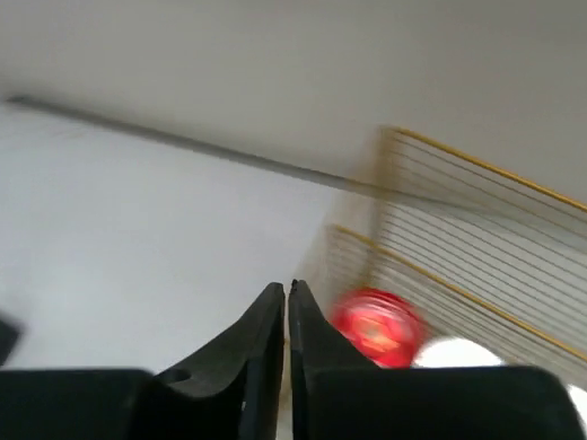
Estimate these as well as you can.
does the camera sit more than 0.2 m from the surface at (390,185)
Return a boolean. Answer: true
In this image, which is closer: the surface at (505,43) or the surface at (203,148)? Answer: the surface at (505,43)
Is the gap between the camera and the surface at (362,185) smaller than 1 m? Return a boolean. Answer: true
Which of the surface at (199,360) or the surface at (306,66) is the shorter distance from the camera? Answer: the surface at (199,360)
